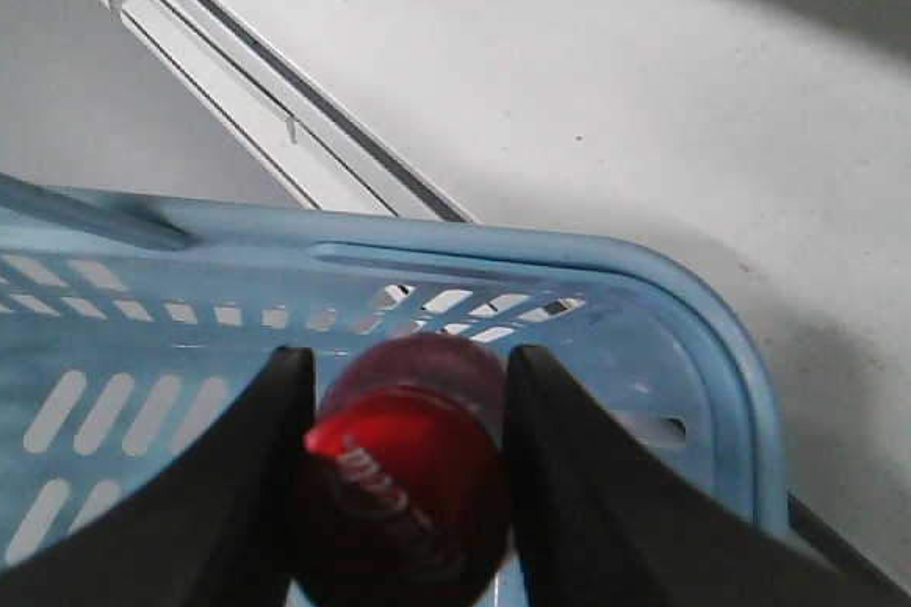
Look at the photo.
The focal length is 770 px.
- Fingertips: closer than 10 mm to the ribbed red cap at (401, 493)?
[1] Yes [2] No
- 2
